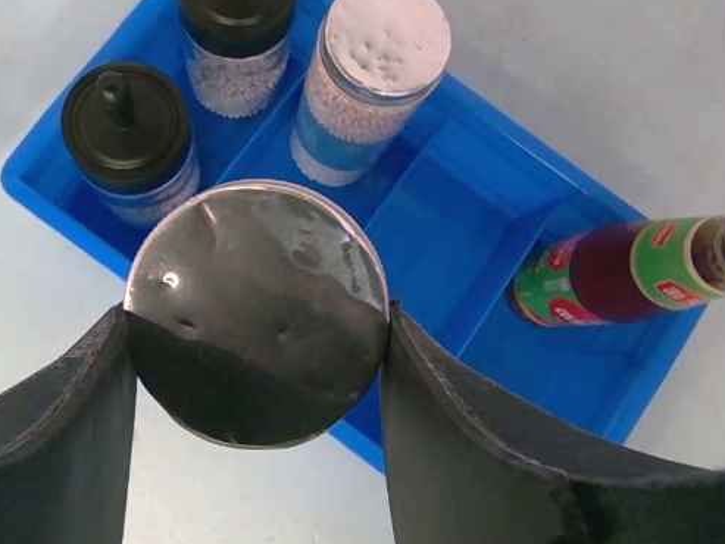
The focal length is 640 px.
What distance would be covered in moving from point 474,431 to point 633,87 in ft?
1.516

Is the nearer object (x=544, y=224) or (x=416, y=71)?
(x=416, y=71)

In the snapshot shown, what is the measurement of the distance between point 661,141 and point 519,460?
467mm

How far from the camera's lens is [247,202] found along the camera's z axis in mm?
130

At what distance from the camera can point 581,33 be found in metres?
0.478

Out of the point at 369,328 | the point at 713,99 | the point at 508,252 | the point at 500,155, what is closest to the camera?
the point at 369,328

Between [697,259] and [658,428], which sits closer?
[697,259]

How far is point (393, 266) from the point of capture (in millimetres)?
422

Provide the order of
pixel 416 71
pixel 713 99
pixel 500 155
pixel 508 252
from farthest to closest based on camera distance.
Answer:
pixel 713 99 → pixel 508 252 → pixel 500 155 → pixel 416 71

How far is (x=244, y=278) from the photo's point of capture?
13.0 cm

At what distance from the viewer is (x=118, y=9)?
40.8 centimetres

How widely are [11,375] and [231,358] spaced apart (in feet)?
1.007

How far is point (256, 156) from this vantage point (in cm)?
40.1

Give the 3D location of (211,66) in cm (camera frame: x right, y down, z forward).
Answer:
(-8.4, -11.4, 34.1)

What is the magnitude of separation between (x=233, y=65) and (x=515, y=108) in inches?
8.46

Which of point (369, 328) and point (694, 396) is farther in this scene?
point (694, 396)

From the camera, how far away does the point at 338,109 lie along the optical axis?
30.0 cm

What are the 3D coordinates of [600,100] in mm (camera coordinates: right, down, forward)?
(167, -122, 475)

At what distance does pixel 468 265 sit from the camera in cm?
43.3

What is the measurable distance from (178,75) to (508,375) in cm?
29.1

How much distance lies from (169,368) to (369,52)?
0.628ft

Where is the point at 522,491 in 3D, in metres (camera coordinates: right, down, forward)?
(0.016, 0.022, 0.067)

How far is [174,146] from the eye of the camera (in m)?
0.295
